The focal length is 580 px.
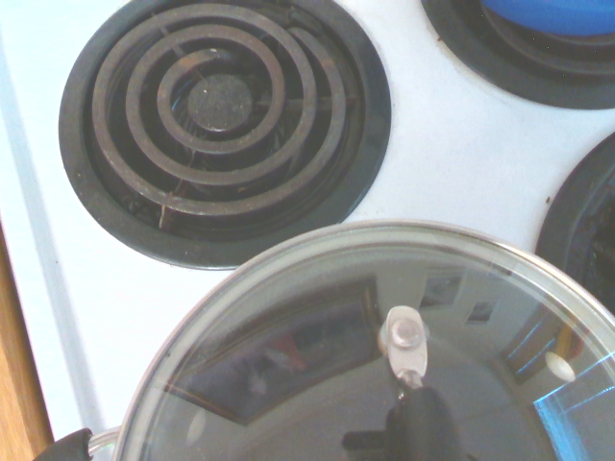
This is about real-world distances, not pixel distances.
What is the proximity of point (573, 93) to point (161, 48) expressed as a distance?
0.749 ft

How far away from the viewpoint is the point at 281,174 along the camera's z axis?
0.310 meters

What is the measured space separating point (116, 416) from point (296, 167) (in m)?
0.154

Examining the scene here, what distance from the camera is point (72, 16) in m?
0.342

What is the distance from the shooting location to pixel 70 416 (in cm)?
28.2

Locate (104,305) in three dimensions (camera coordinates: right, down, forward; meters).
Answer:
(-0.104, 0.041, 0.300)

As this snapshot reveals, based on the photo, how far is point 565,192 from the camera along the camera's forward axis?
1.010 feet

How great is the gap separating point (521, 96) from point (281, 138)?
0.444 feet

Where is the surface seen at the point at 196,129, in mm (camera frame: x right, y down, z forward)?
(-61, -52, 317)

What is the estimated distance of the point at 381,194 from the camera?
0.314 m

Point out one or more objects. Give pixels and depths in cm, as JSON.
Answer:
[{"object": "empty coil burner", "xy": [223, 121], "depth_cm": 31.5}]

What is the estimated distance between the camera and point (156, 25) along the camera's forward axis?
32.9cm

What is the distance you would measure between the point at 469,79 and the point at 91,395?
10.28 inches

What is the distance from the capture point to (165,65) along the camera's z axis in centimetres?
32.8

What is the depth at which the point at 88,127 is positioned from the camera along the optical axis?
1.050 feet
